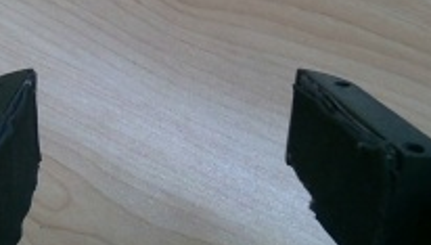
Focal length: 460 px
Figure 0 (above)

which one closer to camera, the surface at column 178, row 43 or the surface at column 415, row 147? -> surface at column 415, row 147
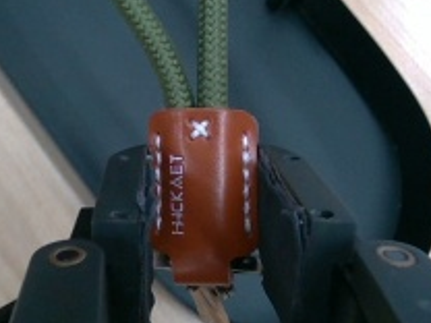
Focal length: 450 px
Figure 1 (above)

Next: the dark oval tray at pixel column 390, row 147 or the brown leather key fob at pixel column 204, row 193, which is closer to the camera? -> brown leather key fob
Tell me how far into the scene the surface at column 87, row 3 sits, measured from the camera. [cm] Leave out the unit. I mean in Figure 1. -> 23.2
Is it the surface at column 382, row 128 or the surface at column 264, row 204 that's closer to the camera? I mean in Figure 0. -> surface at column 382, row 128
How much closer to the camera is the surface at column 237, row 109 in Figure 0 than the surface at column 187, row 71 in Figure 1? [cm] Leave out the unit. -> 5.5
